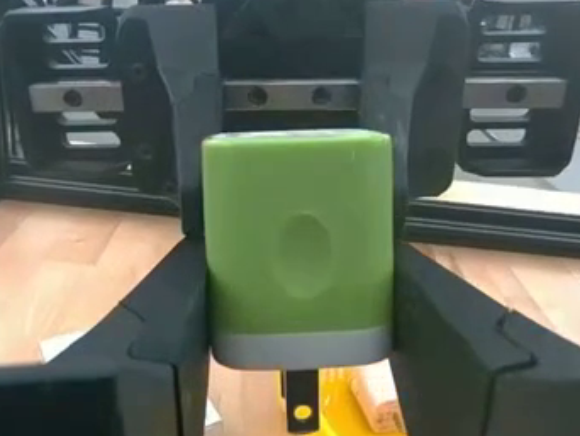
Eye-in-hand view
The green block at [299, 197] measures three centimetres across.
